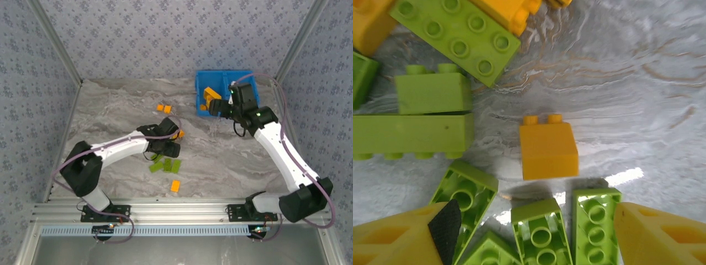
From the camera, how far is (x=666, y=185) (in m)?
0.164

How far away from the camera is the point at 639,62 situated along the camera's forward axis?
0.149m

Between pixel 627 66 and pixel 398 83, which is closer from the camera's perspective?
pixel 398 83

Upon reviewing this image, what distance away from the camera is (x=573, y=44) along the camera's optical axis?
5.62 inches

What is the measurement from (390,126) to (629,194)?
16.1cm

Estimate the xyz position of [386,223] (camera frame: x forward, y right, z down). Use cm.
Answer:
(7.0, -4.8, 3.0)

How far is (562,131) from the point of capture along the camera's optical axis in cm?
12.8

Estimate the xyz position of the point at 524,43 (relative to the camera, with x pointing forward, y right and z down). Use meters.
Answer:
(0.139, -0.005, -0.058)

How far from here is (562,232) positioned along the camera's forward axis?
0.454 ft

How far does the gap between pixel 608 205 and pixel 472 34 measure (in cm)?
13.8

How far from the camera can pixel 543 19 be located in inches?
5.46

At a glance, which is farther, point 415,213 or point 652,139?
point 652,139

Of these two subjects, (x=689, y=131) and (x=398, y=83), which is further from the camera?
(x=689, y=131)

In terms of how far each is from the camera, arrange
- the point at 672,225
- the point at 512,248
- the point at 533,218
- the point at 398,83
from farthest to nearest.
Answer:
the point at 512,248 → the point at 533,218 → the point at 398,83 → the point at 672,225

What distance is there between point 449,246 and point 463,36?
0.334 ft

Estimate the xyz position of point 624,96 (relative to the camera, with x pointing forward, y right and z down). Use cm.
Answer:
(15.1, 6.5, -2.6)

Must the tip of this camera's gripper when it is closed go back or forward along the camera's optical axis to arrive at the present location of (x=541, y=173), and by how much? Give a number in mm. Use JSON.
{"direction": "forward", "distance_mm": 26}

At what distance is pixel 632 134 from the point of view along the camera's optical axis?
0.511 feet

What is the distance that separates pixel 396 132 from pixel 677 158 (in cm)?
18.8

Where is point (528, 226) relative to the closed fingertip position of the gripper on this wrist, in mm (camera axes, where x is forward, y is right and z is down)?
(49, -4, 26)

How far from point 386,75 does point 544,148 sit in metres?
0.108

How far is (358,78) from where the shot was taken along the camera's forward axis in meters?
0.119

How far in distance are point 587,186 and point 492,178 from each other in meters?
0.068

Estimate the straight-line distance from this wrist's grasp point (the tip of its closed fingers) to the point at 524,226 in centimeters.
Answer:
5.6

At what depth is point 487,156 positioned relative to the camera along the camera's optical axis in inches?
5.77

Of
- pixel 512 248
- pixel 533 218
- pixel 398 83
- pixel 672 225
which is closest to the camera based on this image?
pixel 672 225

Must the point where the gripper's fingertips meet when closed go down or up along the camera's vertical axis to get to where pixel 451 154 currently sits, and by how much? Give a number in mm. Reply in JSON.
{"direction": "up", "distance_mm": 23}
